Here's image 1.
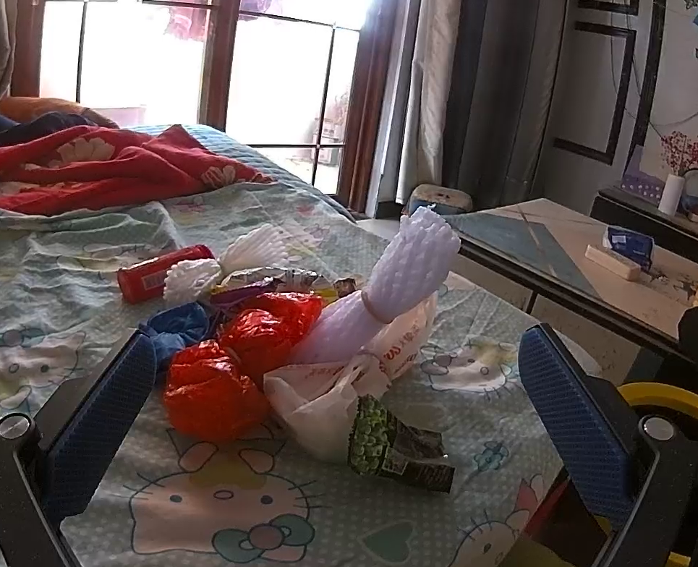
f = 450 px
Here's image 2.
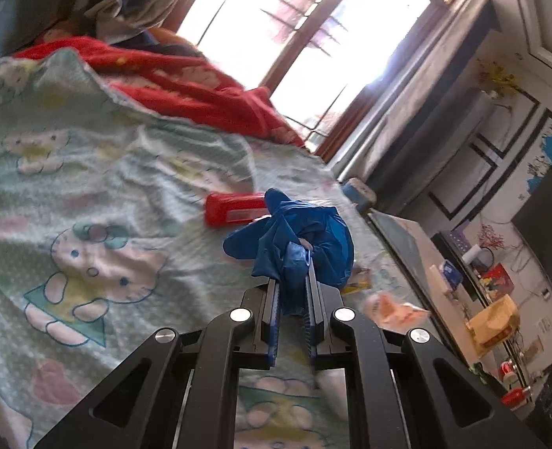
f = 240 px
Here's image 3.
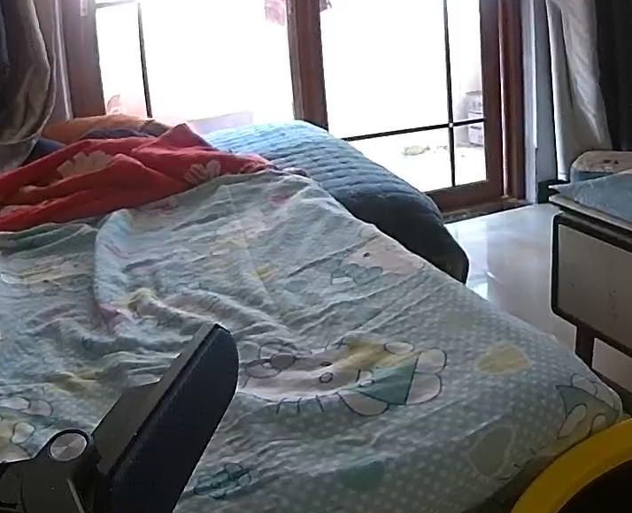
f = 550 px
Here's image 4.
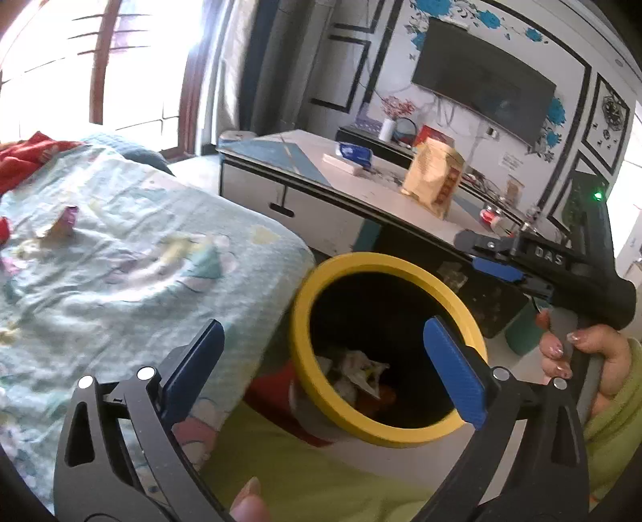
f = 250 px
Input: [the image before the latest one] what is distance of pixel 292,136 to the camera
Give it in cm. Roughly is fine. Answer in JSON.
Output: {"result_cm": 150}
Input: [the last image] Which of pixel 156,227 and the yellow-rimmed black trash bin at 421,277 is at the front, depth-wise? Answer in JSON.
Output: {"result": "pixel 156,227"}
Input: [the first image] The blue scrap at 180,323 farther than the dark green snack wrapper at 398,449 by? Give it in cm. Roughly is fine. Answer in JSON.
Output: {"result_cm": 9}
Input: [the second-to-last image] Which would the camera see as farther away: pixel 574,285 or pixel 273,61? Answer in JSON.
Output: {"result": "pixel 273,61"}
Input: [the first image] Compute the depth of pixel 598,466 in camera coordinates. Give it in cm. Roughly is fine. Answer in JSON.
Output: {"result_cm": 7}
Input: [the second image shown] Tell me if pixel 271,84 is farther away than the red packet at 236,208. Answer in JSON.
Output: {"result": true}
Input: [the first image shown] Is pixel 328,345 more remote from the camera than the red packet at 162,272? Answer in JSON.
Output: {"result": false}
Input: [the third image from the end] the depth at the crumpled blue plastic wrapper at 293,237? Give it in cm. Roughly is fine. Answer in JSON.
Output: {"result_cm": 13}
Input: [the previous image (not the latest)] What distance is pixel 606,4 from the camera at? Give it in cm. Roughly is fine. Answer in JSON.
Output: {"result_cm": 172}
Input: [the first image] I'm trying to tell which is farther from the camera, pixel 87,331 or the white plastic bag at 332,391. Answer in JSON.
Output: {"result": "pixel 87,331"}
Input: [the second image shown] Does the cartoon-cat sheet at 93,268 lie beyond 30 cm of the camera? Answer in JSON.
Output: {"result": false}
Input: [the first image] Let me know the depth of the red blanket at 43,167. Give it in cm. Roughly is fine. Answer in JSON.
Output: {"result_cm": 54}
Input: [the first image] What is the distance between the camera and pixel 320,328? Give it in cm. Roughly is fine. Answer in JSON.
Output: {"result_cm": 30}
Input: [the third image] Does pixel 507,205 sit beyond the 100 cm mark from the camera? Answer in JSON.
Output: {"result": true}
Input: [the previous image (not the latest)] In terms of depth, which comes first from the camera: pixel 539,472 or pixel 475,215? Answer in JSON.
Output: {"result": "pixel 539,472"}
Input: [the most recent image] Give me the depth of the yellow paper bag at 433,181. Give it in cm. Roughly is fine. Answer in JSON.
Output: {"result_cm": 77}
